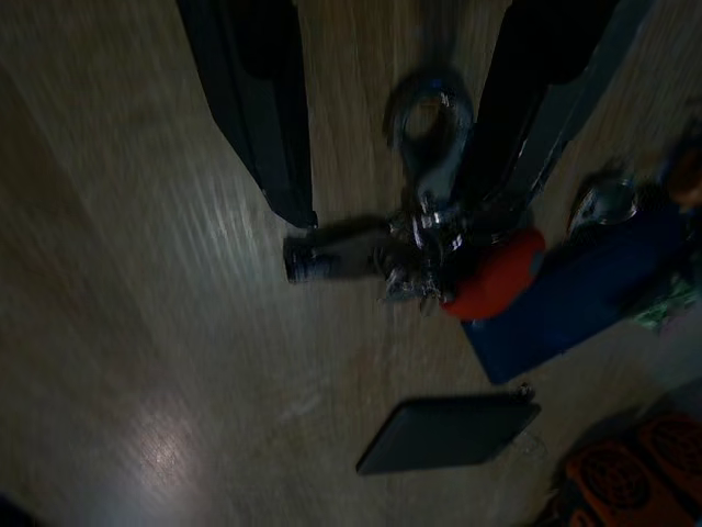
Query: How far would I have to move to get from the carabiner near [433, 136] to the red fob near [499, 276] in a straight line (mm)? Reply in plain English.
Result: I get 56 mm.
Query: Please compare the carabiner near [433, 136] and pixel [593, 335] and say which is nearer to the camera. Reply in plain English.
Result: The carabiner near [433, 136] is nearer.
Query: Any idea how far pixel [611, 150] is from pixel [371, 149] (mm)? Reply in plain English.
Result: Around 99 mm, point to point.
Query: Which is closest to the camera between the red fob near [499, 276] and pixel [644, 423]? Reply in plain English.
Result: Closer: the red fob near [499, 276]
